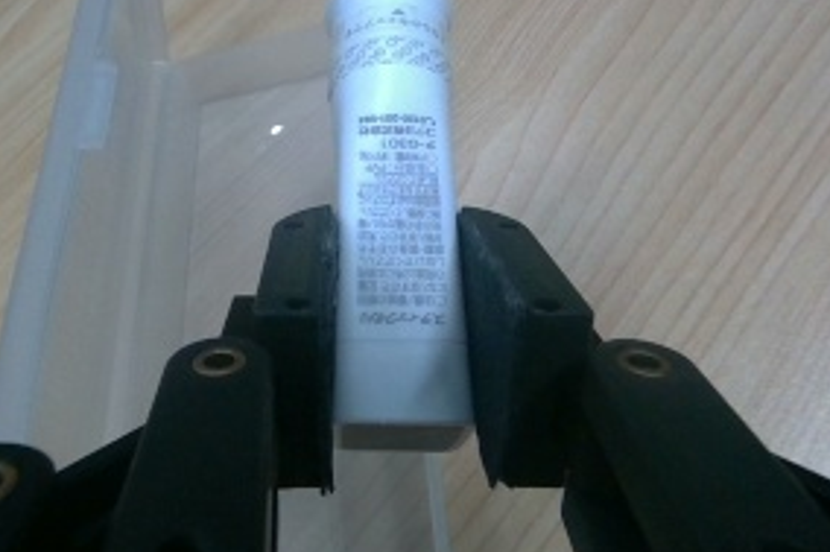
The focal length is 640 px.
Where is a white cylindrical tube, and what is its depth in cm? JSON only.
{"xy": [401, 375], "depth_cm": 9.0}
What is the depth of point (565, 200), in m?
0.171
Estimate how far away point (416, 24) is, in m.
0.122
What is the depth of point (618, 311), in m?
0.153
